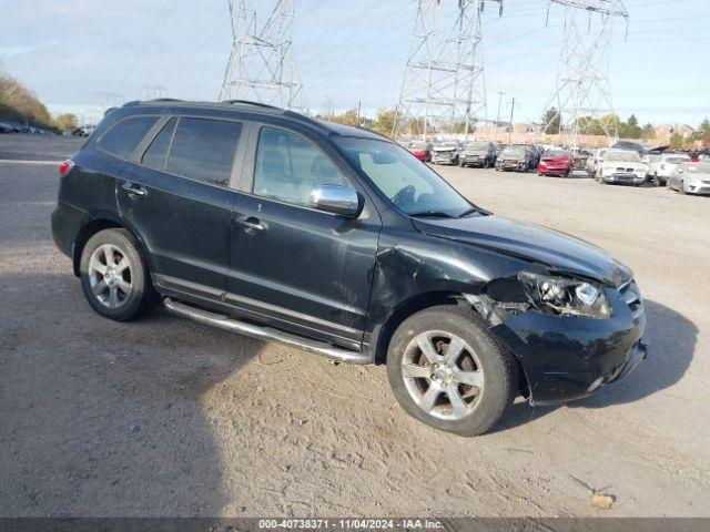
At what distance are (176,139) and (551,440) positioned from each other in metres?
3.56

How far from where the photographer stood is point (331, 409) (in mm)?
3727

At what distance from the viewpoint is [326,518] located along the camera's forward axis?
106 inches

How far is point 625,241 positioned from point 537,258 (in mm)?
8102

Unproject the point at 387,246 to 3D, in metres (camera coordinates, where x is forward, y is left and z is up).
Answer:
(3.65, -0.21, 0.12)

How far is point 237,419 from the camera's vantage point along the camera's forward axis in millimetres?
3496

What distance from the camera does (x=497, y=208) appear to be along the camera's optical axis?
1421cm

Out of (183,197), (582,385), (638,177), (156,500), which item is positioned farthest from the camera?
(638,177)

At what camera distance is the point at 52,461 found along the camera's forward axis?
115 inches

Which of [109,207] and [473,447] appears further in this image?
[109,207]

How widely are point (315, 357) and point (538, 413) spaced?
5.59 ft

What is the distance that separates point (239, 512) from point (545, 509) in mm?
1502

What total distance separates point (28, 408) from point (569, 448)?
3224mm

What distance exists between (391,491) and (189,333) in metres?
2.51

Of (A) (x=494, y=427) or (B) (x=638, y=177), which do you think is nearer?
(A) (x=494, y=427)

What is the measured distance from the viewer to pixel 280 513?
106 inches

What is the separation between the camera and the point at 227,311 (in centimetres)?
435

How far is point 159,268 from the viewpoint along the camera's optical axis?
4.59m

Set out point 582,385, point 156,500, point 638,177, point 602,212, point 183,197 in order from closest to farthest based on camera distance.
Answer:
point 156,500 < point 582,385 < point 183,197 < point 602,212 < point 638,177

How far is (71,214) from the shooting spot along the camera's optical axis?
5125 mm

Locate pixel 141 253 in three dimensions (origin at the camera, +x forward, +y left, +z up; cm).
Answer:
(470, 173, 10)

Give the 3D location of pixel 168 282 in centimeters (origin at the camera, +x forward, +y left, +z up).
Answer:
(456, 147, -13)
